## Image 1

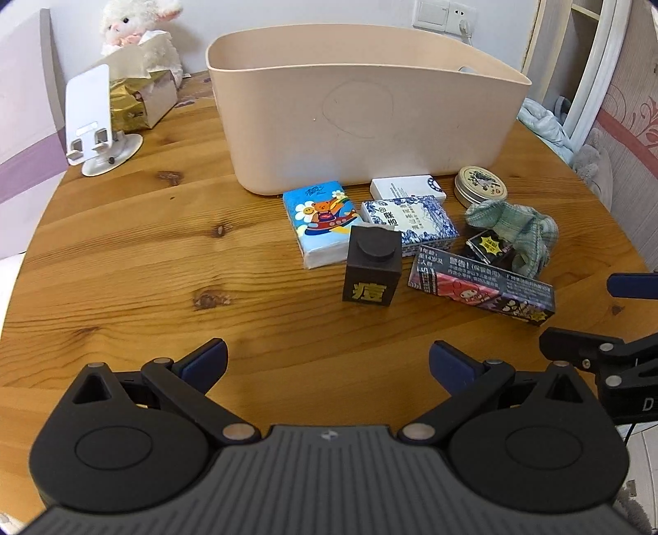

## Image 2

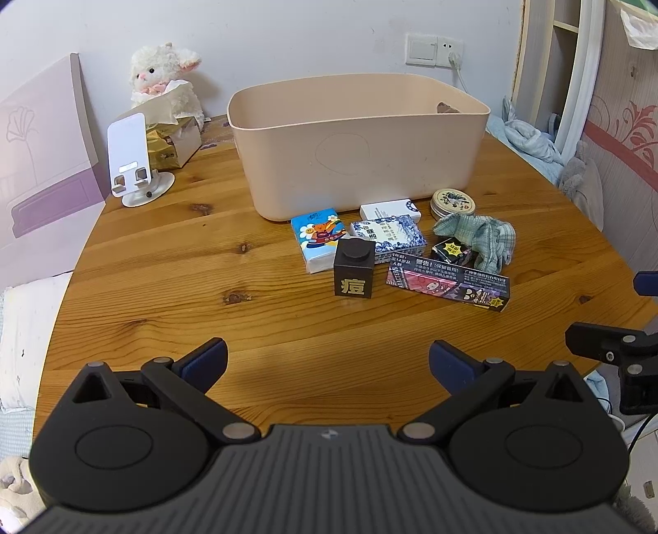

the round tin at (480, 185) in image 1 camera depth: 25.4 cm
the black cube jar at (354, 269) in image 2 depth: 24.2 cm
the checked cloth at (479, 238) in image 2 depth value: 25.0 cm
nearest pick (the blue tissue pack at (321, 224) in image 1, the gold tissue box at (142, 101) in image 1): the blue tissue pack
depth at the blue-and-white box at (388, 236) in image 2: 28.6 cm
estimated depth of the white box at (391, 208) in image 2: 32.8 cm
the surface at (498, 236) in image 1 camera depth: 21.4 cm
